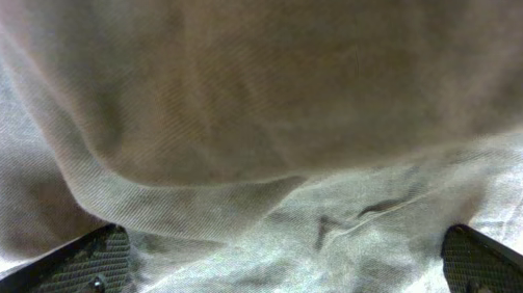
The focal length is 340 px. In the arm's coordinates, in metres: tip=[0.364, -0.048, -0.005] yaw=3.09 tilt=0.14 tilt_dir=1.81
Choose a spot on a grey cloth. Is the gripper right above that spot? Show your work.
Grey cloth: pixel (284, 99)
Going straight down, the gripper lands at: (284, 242)
Gap right in the image ≈ 0.000 m
Gap up in the image ≈ 0.046 m
Image right, in the arm's axes = (cos(yaw), sin(yaw)) = (cos(3.09), sin(3.09)) = (-0.999, 0.052)
Image up, in the arm's axes = (-sin(yaw), cos(yaw)) = (-0.052, -0.999)
Move = gap right · image right + gap up · image up = 0.000 · (-0.999, 0.052) + 0.046 · (-0.052, -0.999) = (-0.002, -0.046) m
New position = tip + move = (0.364, -0.048) + (-0.002, -0.046) = (0.362, -0.094) m
Distance to move = √((-0.002)² + (-0.046)²) = 0.046 m
Lined up (within 0.02 m)? 0.046 ≥ 0.02, so no
